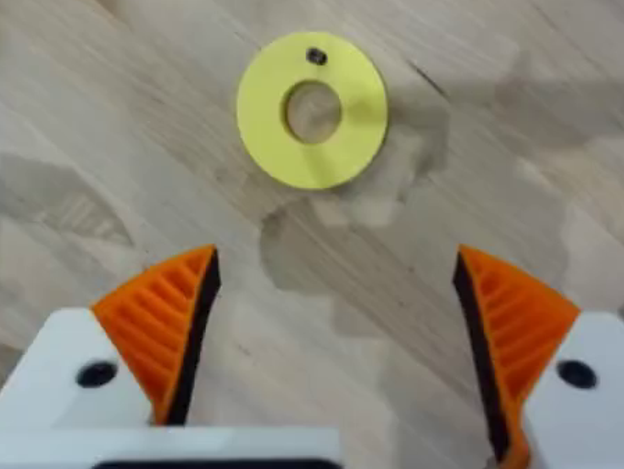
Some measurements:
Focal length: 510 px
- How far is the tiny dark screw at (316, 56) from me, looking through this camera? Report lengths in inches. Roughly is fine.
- Measured from the camera, the tiny dark screw at (316, 56) is 11 in away.
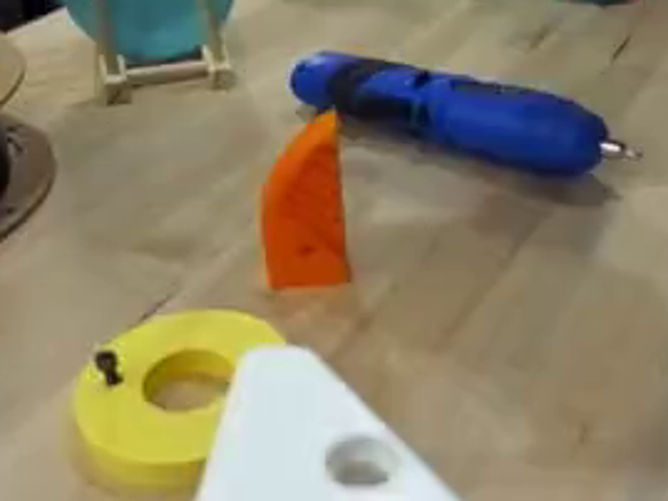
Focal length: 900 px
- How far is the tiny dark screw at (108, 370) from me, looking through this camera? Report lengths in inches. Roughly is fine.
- Measured from the camera, the tiny dark screw at (108, 370) is 15 in away.
